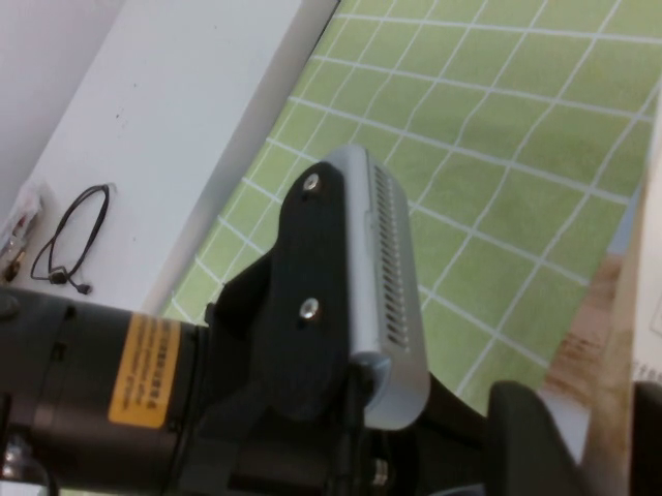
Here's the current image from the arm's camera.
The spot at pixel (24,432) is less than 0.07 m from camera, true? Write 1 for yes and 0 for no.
0
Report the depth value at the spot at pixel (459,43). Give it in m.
0.414 m
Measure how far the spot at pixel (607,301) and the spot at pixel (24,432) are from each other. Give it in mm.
226 mm
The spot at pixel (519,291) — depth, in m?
0.303 m
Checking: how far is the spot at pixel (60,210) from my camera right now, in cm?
90.9 cm
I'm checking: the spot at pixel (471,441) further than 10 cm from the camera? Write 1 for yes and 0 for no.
1
